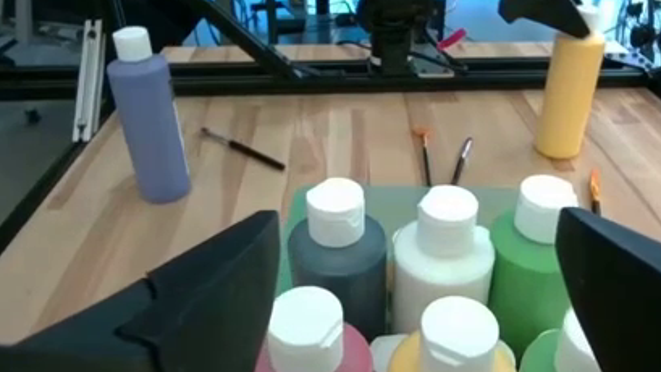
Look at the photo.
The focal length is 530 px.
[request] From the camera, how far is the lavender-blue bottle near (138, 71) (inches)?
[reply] ~17.2 inches
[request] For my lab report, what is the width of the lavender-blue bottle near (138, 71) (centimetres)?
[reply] ~4.7 centimetres
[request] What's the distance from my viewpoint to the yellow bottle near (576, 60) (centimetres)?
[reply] ~52.2 centimetres
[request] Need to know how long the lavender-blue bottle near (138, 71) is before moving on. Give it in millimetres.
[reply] ~165 millimetres
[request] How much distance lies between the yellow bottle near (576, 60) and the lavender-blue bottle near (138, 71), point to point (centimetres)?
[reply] ~40.6 centimetres
